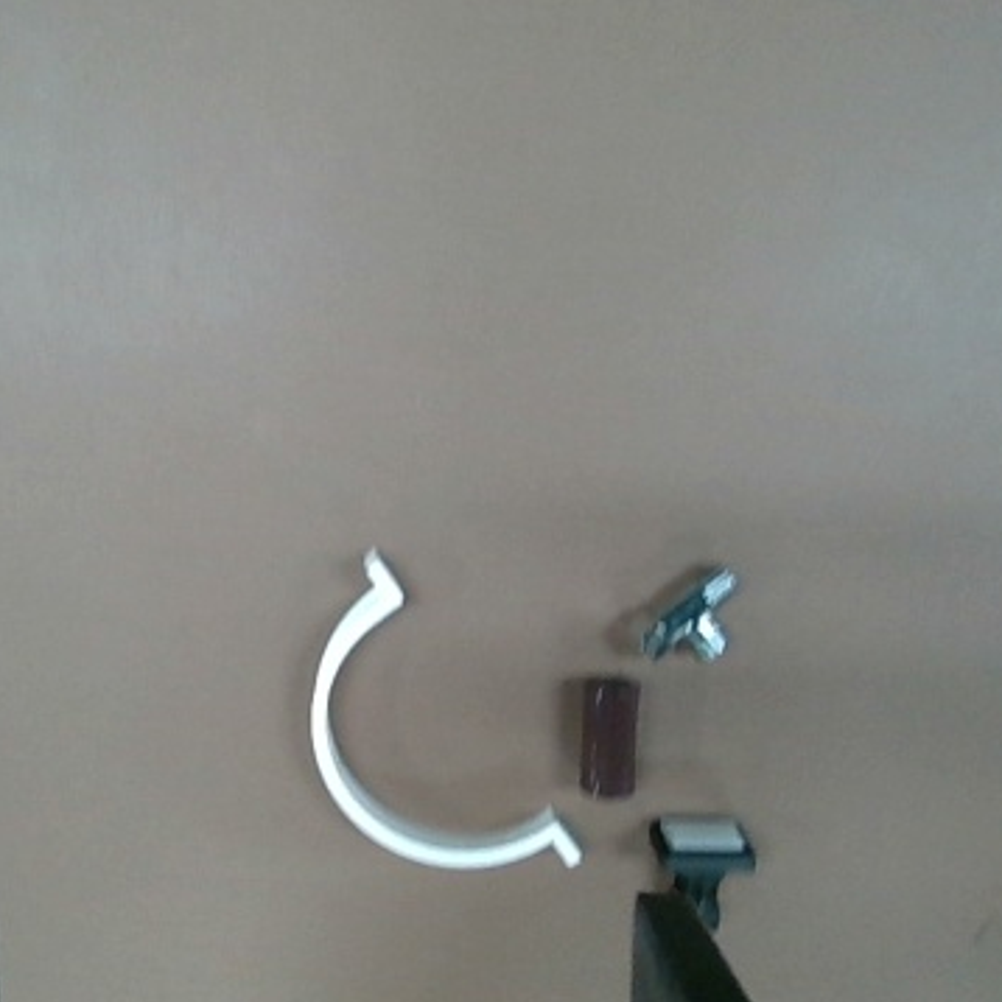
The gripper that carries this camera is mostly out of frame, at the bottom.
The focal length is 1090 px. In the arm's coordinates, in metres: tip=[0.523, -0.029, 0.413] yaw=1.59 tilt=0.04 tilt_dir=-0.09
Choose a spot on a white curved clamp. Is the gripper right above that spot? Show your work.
White curved clamp: at (393, 832)
Going straight down, the gripper lands at: (365, 561)
Error right in the image ≈ 0.011 m
Error up in the image ≈ -0.147 m
Image right, in the arm's axes = (cos(yaw), sin(yaw)) = (cos(1.59), sin(1.59)) = (-0.019, 1.000)
Image up, in the arm's axes = (-sin(yaw), cos(yaw)) = (-1.000, -0.019)
Move = error right * image right + error up * image up = 0.011 * (-0.019, 1.000) + (-0.147) * (-1.000, -0.019) = (0.147, 0.014) m
New position = tip + move = (0.523, -0.029) + (0.147, 0.014) = (0.670, -0.015) m
Distance to move = sqrt(0.147^2 + 0.014^2) = 0.148 m
Lined up (within 0.02 m)? 0.148 >= 0.02, so no
